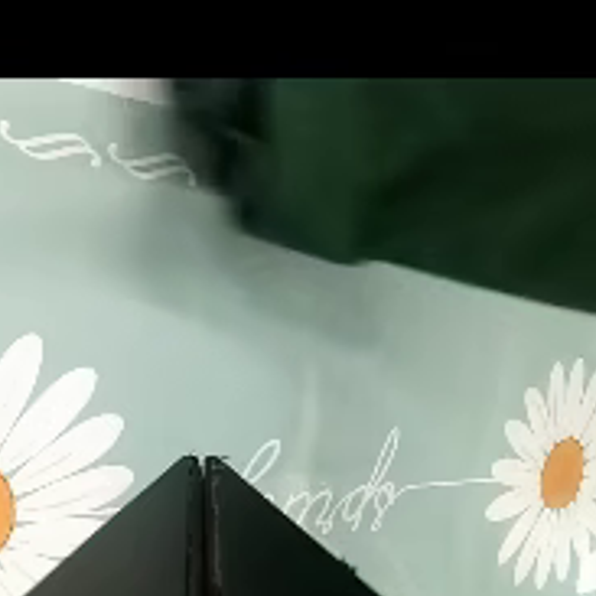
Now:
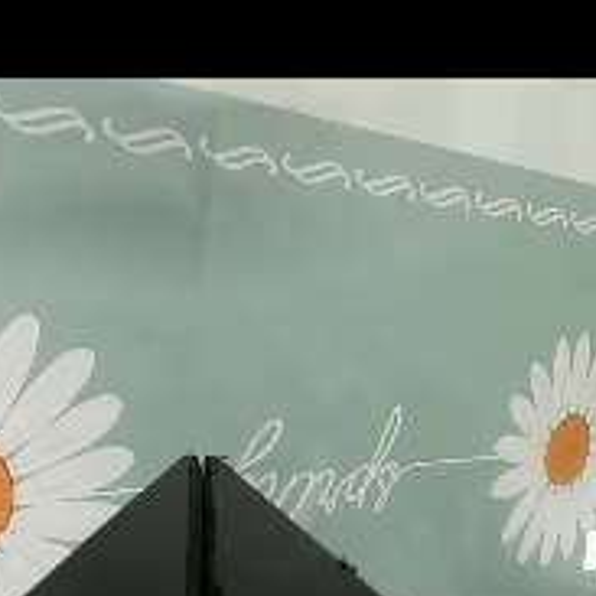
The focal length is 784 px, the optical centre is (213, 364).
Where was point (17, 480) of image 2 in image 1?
[19, 497]
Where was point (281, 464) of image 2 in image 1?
[278, 485]
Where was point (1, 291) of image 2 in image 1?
[6, 311]
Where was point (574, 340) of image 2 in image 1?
[569, 366]
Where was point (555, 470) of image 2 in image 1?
[549, 493]
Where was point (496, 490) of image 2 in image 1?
[492, 512]
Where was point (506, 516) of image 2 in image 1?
[501, 538]
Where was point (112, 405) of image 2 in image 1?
[112, 424]
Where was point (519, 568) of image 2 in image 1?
[515, 591]
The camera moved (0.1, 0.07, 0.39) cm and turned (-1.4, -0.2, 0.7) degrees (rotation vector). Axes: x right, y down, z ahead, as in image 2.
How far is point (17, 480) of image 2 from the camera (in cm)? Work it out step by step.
In image 1: (19, 497)
Lens distortion: small
Without the rotation = (19, 497) rotated by (1.4, 0.2, -0.7) degrees = (24, 480)
Disparity in x = 24 - 17 = 7 px, too small to triangulate
Depth ≈ 24.1 cm
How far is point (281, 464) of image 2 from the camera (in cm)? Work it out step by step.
In image 1: (278, 485)
Lens distortion: small
Without the rotation = (278, 485) rotated by (1.4, 0.2, -0.7) degrees = (282, 465)
Disparity in x = 282 - 281 = 1 px, too small to triangulate
Depth ≈ 29.9 cm
